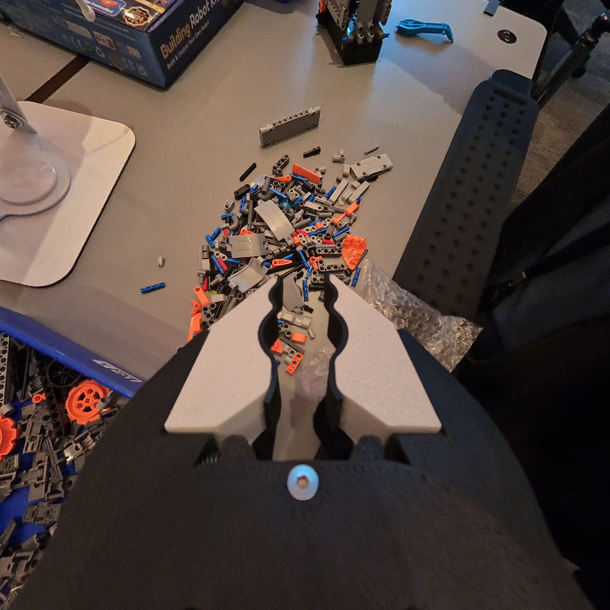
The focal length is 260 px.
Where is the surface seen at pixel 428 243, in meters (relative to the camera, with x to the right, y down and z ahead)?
(0.145, -0.072, 0.302)

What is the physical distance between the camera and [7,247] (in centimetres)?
27.3

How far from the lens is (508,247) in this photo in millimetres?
306

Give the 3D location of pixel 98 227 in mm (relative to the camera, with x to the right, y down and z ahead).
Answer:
(-236, -88, 293)

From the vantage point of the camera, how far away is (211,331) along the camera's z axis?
93mm

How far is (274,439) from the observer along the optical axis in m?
0.25

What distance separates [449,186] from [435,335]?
0.694 ft

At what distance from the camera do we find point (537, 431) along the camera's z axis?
21.6cm

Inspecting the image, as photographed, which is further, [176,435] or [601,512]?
[601,512]

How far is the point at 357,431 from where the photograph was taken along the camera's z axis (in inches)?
2.74

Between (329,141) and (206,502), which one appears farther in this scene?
(329,141)

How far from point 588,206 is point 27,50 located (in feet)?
2.29

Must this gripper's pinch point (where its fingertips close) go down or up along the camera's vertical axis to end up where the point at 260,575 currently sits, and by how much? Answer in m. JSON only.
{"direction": "down", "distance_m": 0.057}

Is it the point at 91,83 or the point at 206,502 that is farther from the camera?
the point at 91,83

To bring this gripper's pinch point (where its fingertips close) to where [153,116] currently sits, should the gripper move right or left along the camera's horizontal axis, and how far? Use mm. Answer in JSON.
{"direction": "left", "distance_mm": 201}

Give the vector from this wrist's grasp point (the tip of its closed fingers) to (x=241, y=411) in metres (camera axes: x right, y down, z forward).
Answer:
(-0.017, 0.043, -0.086)

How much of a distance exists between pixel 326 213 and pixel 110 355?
281mm

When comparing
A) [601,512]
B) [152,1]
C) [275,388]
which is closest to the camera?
[275,388]

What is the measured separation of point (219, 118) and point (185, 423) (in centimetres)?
41.2

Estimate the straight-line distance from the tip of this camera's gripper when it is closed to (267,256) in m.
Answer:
0.16

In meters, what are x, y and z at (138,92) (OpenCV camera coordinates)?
(-0.227, -0.290, 0.349)

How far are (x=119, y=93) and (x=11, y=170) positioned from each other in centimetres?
16.6

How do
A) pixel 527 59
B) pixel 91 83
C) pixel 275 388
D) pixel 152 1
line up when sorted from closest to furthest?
pixel 275 388 → pixel 152 1 → pixel 91 83 → pixel 527 59

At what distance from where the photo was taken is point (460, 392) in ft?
0.23

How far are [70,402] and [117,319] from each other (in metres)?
0.08

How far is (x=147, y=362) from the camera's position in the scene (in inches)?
10.19

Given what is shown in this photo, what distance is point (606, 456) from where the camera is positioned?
0.571ft
